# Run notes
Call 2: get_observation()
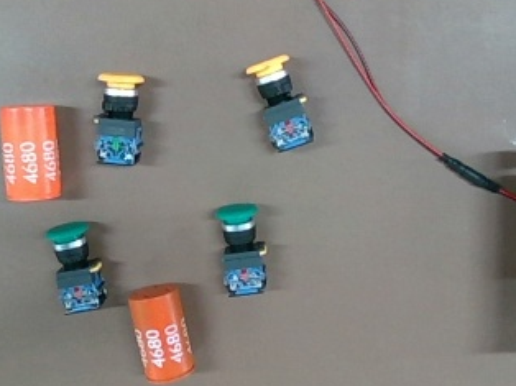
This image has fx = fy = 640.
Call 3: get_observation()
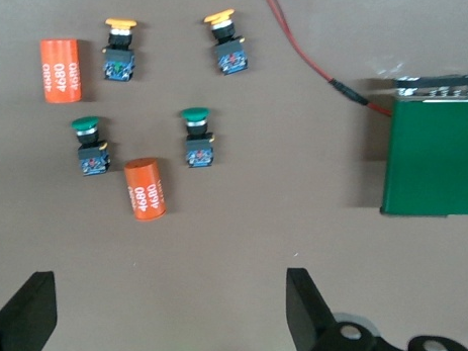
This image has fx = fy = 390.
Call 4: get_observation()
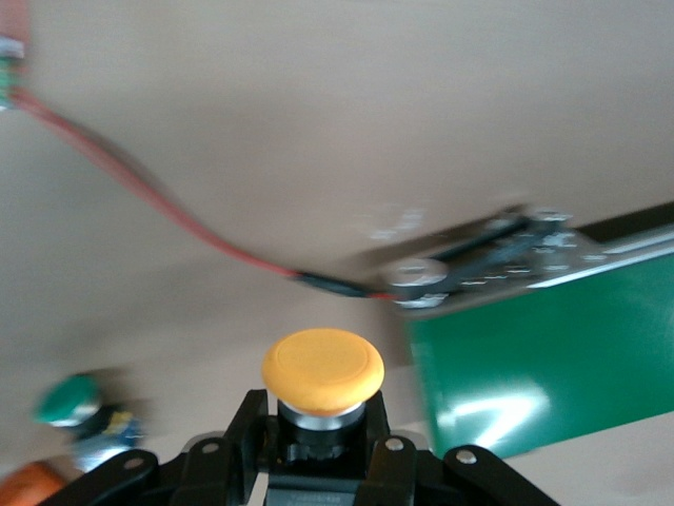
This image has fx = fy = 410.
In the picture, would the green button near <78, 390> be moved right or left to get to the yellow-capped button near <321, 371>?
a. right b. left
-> a
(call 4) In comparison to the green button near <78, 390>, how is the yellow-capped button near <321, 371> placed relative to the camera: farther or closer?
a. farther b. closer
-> b
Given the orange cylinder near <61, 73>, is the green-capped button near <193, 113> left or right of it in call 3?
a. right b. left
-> a
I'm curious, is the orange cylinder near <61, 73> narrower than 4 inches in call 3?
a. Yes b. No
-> a
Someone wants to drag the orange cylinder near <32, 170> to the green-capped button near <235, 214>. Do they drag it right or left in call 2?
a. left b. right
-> b
